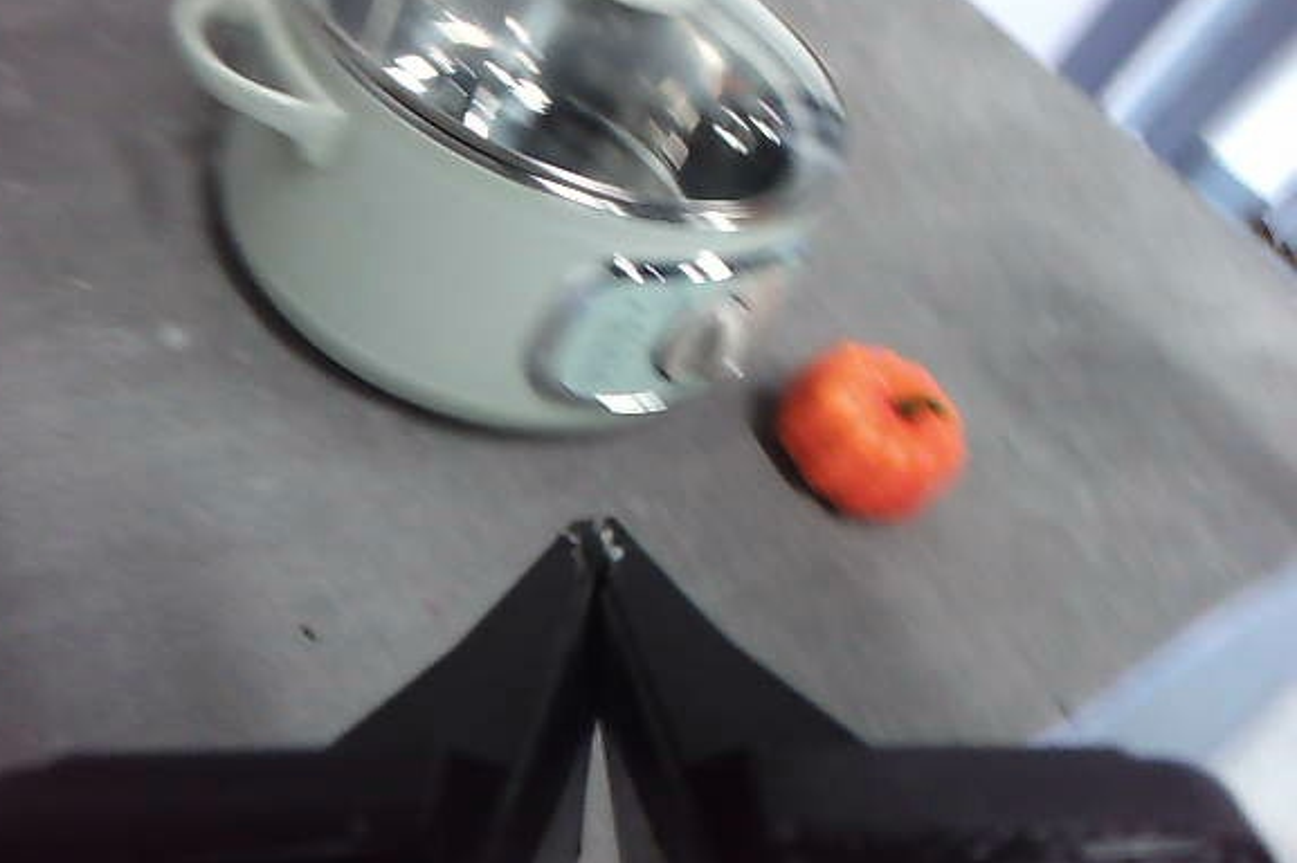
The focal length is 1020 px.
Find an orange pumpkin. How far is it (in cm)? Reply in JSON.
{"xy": [871, 430], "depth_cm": 45.0}
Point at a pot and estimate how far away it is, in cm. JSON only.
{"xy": [446, 149], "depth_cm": 32.6}
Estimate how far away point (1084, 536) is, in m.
0.527
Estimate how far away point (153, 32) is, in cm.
52.7
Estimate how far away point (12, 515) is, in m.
0.332
